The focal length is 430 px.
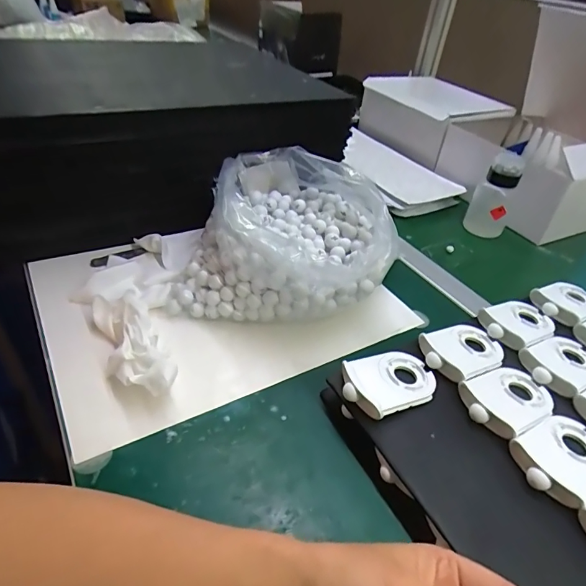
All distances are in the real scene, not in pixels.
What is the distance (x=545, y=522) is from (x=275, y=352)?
0.257 m

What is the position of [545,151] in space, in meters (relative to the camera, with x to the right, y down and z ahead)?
(0.474, -0.265, 0.807)

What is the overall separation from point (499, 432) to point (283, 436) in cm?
17.6

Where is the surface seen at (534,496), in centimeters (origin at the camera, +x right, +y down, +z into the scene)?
(17.7, 15.0, 31.6)

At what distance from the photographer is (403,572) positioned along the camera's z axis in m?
0.212

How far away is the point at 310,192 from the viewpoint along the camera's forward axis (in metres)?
0.559

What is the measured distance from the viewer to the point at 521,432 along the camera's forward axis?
1.125 ft

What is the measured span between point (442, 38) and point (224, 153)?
0.835 meters

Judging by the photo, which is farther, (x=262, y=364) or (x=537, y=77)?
(x=537, y=77)

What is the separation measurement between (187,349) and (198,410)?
2.56 inches

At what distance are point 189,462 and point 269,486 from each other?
67 millimetres

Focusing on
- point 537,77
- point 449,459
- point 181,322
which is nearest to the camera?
point 449,459

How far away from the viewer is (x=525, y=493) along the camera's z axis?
0.318 meters

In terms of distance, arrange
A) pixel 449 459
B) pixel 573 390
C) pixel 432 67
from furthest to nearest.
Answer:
pixel 432 67, pixel 573 390, pixel 449 459

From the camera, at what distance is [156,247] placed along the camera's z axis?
1.745 ft

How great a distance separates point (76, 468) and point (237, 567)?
0.552 feet

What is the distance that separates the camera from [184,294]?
1.482ft

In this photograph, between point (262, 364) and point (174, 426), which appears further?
point (262, 364)

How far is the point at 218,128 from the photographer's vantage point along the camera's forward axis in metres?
0.508

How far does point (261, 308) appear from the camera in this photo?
1.466 feet

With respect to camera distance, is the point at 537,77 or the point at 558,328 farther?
the point at 537,77

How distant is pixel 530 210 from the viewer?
0.658m

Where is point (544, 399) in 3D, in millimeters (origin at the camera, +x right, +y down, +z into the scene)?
(223, 94, 381)
